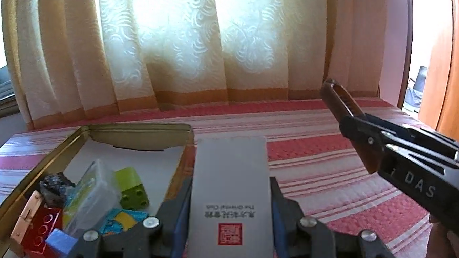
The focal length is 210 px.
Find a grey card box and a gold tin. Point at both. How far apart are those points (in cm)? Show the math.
Grey card box: pixel (230, 227), depth ≈ 8.8 cm
Gold tin: pixel (149, 136), depth ≈ 28.6 cm
Difference in the image plane ≈ 12.2 cm
Depth difference = 28.6 - 8.8 = 19.8 cm
Straight-line distance = sqrt(difference in the image plane^2 + depth difference^2) = sqrt(12.2^2 + 19.8^2) = 23.3 cm
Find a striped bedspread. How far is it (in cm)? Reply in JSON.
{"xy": [317, 168], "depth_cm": 26.5}
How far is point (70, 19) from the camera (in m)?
0.285
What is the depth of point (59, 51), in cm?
31.5
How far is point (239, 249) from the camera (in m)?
0.081
